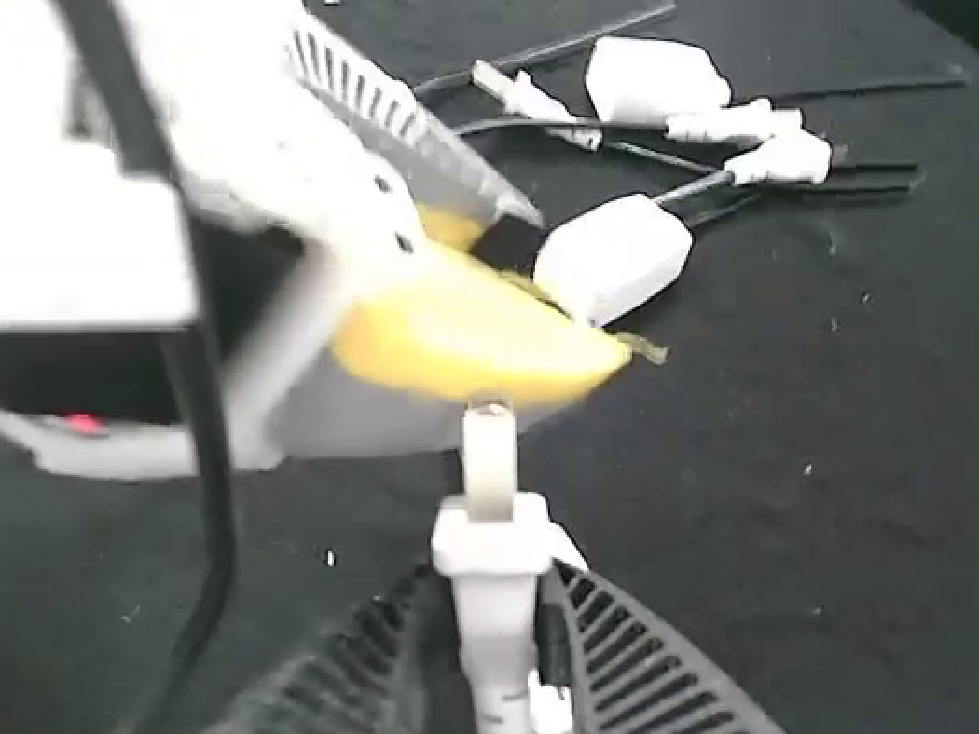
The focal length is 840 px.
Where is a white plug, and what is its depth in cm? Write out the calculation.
Position in the image: (608, 259)
Edges: (582, 214), (643, 301)
Size in the image = √((643 − 582)² + (301 − 214)²) = 106 px
Actual size ≈ 3.4 cm
Distance = focal length × actual size ÷ size in the image = 840 × 3.4 ÷ 106 = 26.9 cm
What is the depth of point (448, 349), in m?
0.090
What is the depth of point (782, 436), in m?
0.254
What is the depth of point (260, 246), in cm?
7.2
